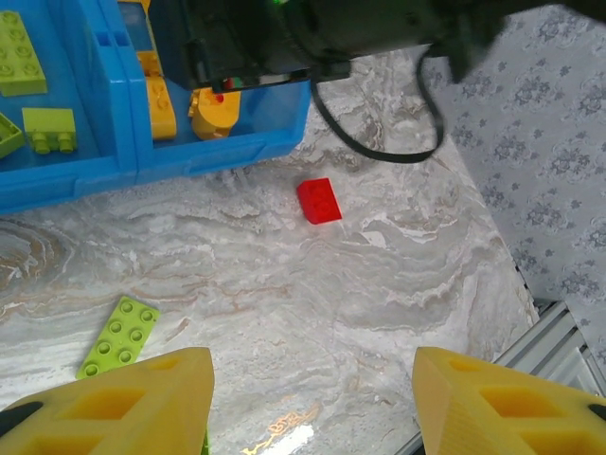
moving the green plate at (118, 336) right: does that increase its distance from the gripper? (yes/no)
No.
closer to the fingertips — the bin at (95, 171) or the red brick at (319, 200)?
The bin.
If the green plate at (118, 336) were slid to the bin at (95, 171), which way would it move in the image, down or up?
Up.
